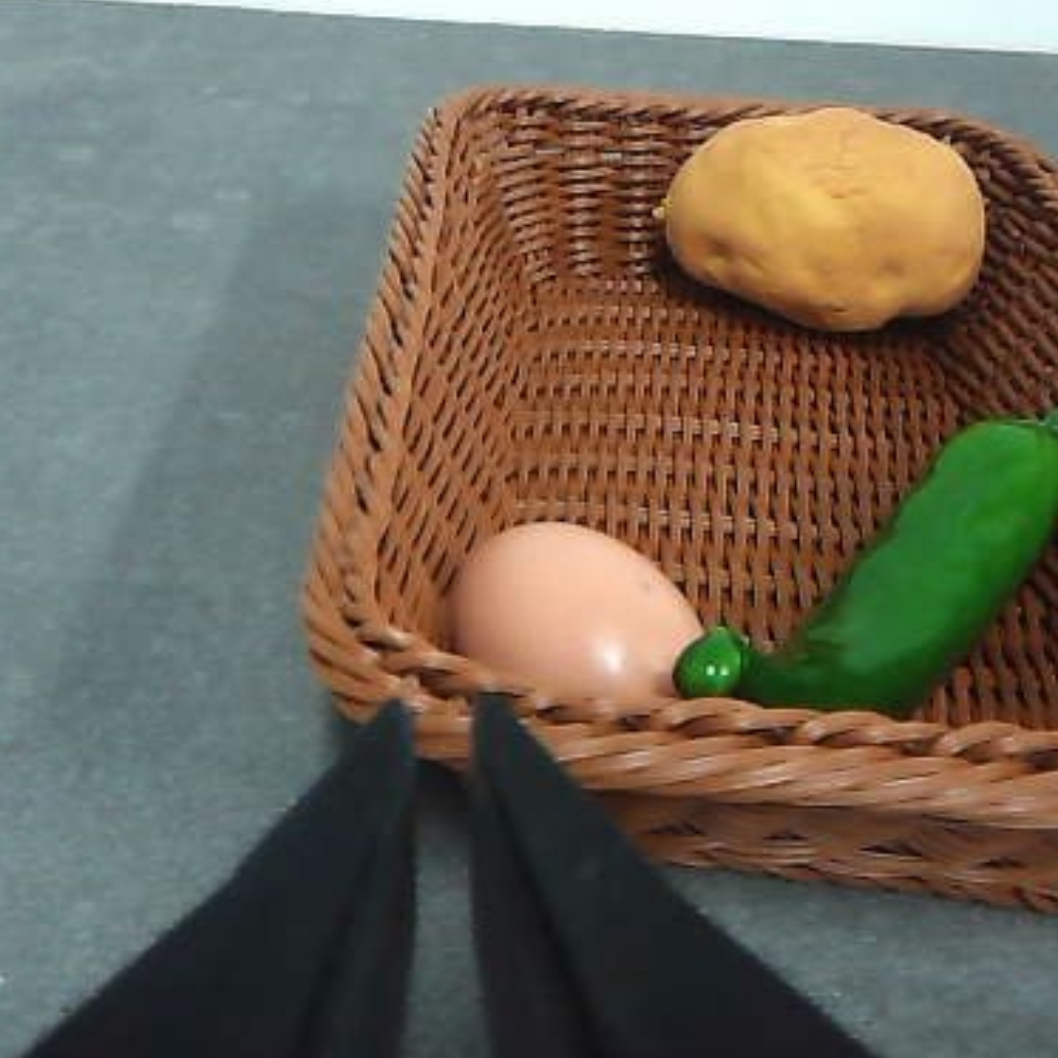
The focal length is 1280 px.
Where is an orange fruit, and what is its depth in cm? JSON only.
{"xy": [826, 216], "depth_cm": 37.0}
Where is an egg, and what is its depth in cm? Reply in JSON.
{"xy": [571, 611], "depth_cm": 24.0}
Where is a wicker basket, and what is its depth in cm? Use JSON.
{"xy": [452, 313], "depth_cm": 33.1}
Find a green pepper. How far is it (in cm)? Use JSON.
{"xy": [920, 574], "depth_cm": 26.9}
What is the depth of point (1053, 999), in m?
0.233
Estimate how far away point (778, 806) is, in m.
0.216
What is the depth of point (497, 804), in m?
0.099
